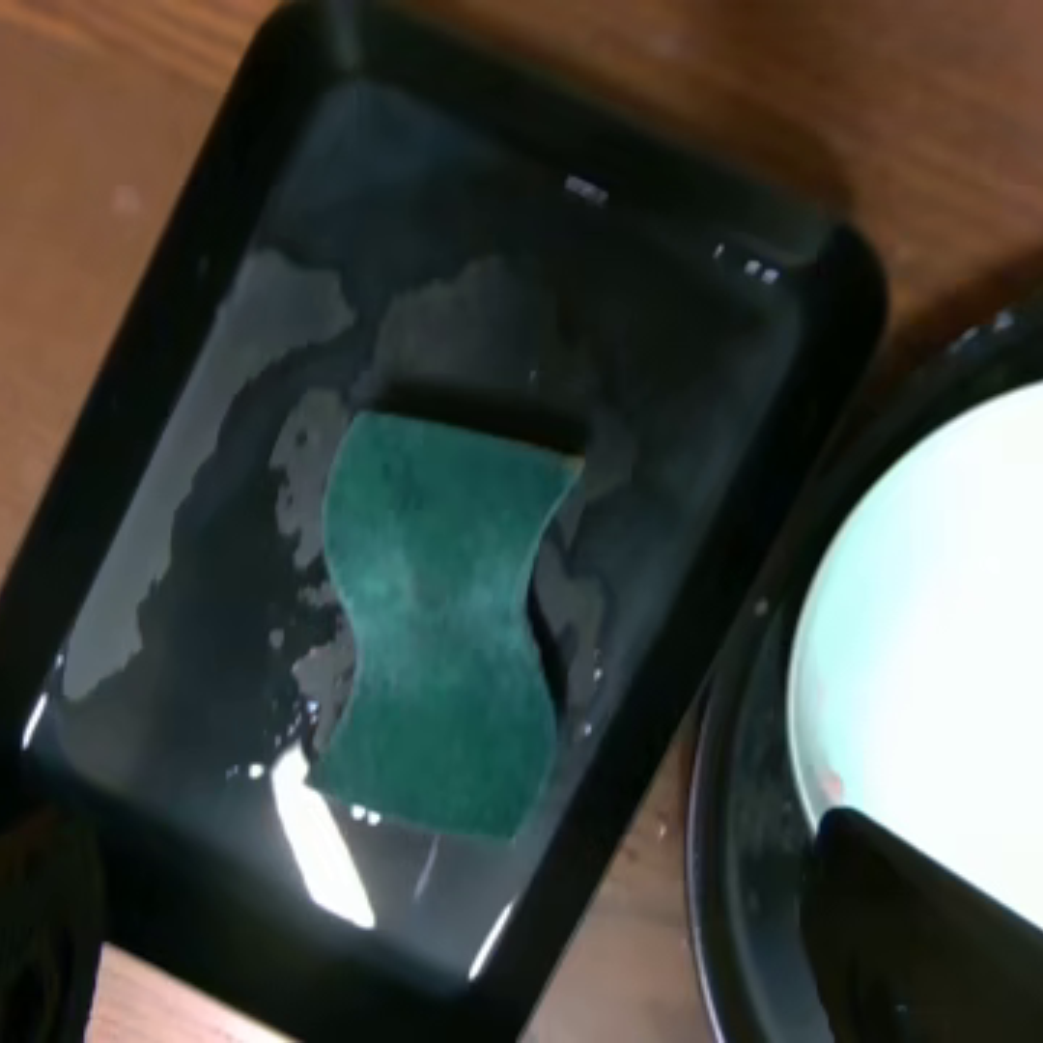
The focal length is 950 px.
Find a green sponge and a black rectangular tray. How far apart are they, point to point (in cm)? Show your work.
Green sponge: pixel (441, 493), depth: about 26.2 cm
Black rectangular tray: pixel (456, 256), depth: about 29.1 cm
Gap in the image plane: about 7.4 cm
Depth gap = 29.1 - 26.2 = 2.9 cm
Distance = sqrt(gap in the image plane^2 + depth gap^2) = sqrt(7.4^2 + 2.9^2) = 7.9 cm
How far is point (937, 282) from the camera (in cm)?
28.6
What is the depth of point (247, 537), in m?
0.297
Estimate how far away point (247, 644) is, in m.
0.299
